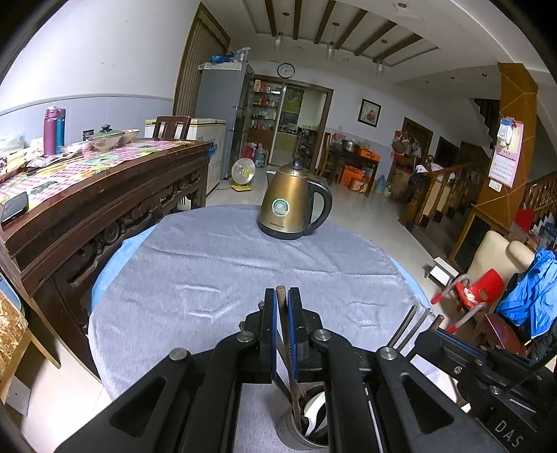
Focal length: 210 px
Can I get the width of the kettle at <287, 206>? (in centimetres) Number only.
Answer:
20.4
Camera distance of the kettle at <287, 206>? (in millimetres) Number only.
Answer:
611
